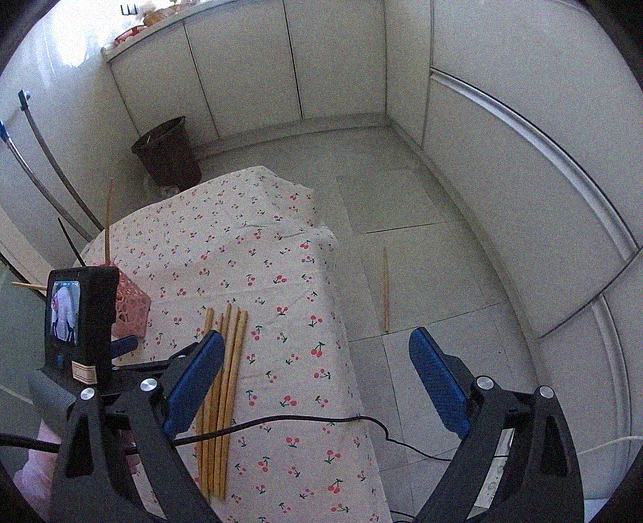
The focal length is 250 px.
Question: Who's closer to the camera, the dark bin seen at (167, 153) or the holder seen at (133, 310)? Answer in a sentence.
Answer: Checking the dark bin seen at (167, 153) against the holder seen at (133, 310), the one with less depth is the holder.

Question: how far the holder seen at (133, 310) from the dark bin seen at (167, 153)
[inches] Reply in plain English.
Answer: Straight-line distance, the holder seen at (133, 310) to the dark bin seen at (167, 153): 29.8 in.

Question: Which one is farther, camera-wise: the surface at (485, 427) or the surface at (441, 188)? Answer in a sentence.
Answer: Seen from the camera, of the surface at (485, 427) and the surface at (441, 188) the further one is the surface at (441, 188).

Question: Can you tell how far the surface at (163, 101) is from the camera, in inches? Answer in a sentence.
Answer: The distance between the camera and the surface at (163, 101) comes out to 30.4 in.

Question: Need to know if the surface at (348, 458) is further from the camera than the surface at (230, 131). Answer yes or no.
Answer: no

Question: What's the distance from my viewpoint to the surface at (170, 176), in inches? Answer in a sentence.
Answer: Along the camera's viewing axis, the surface at (170, 176) is 32.7 in out.

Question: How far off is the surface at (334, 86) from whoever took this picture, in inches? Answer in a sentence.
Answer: From the viewpoint of this photo, the surface at (334, 86) is 34.6 in away.

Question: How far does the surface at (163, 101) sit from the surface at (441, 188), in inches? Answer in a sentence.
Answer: The segment joining the surface at (441, 188) and the surface at (163, 101) has a length of 48.4 in.

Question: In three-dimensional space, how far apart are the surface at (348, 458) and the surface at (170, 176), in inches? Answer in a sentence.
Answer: The distance separating the surface at (348, 458) and the surface at (170, 176) is roughly 41.5 in.

